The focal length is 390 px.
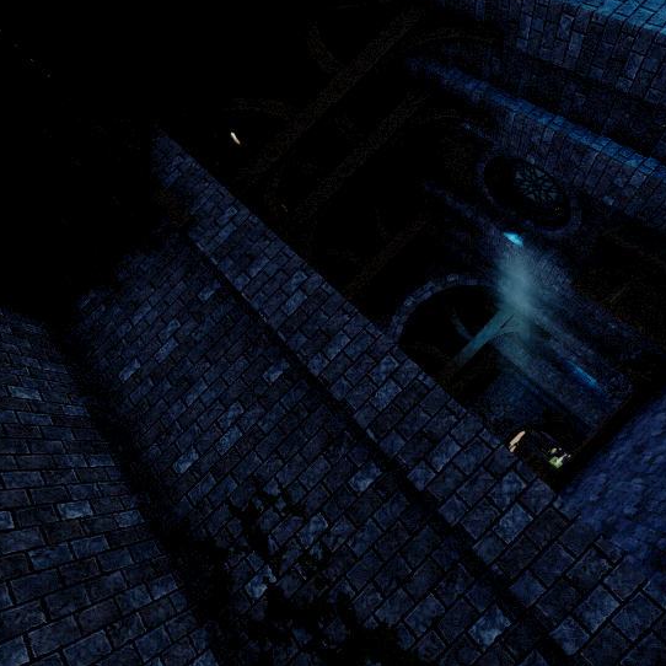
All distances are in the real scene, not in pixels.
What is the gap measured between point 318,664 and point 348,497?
4.73ft

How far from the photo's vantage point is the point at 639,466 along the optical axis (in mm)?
6148

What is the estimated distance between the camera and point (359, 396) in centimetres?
403

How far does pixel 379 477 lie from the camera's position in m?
4.05

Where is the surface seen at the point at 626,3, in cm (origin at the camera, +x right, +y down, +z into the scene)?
(336, -379, 439)

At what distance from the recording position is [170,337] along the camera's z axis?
5.27 m

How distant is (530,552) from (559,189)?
7.08 meters

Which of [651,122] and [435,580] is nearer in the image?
[435,580]

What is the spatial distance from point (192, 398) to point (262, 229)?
7.57ft

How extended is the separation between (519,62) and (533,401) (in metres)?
17.5

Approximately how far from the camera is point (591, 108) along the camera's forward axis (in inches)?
227

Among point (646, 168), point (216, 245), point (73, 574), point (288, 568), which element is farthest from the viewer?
point (646, 168)

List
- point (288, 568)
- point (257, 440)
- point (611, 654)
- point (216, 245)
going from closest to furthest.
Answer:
point (611, 654) < point (288, 568) < point (257, 440) < point (216, 245)

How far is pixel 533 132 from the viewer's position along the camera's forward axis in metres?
6.56

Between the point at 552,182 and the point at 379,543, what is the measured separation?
7.82 m

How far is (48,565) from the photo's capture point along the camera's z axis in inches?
126

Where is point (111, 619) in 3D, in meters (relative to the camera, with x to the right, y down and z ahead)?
(-1.81, 2.33, 3.29)

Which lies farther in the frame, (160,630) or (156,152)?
(156,152)

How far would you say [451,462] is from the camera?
3.63m

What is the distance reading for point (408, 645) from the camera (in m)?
3.61

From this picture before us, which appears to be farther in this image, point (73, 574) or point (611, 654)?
point (73, 574)

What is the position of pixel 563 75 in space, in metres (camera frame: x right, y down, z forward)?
(3.40, -3.81, 5.68)

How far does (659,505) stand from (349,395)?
3971 mm
